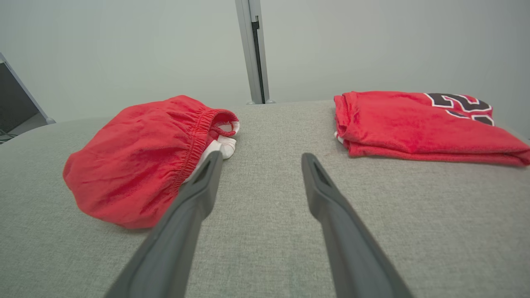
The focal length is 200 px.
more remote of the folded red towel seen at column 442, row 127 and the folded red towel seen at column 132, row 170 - the folded red towel seen at column 442, row 127
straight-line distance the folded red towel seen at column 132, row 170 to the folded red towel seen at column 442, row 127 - 13.3 in
